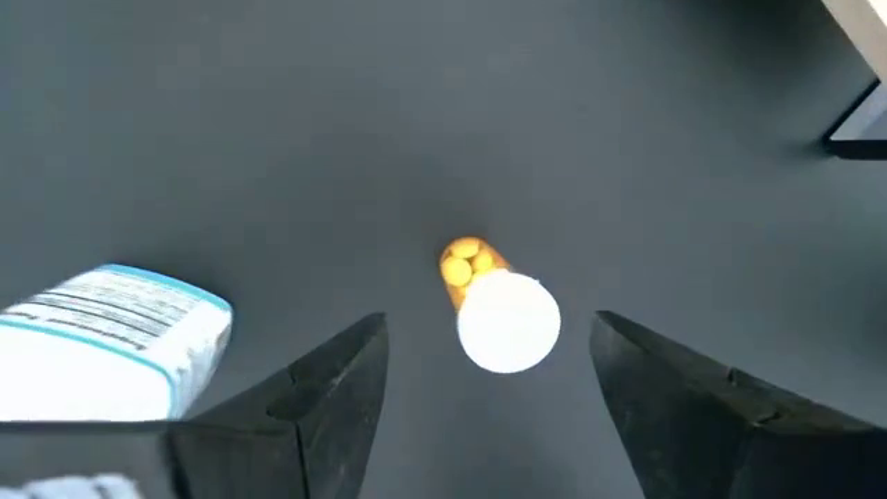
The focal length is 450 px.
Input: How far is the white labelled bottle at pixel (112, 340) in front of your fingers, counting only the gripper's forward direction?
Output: 0.7 cm
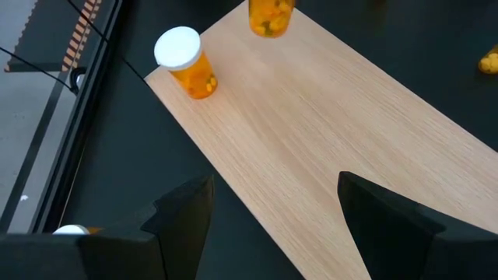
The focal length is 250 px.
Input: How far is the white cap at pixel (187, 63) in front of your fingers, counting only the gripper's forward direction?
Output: 13.7 cm
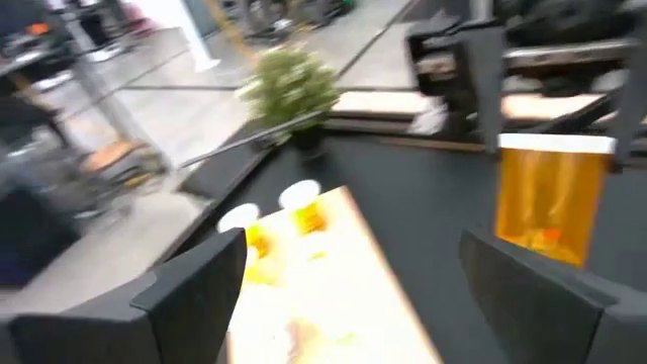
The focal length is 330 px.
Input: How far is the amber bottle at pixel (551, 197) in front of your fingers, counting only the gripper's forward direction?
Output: 4.2 cm
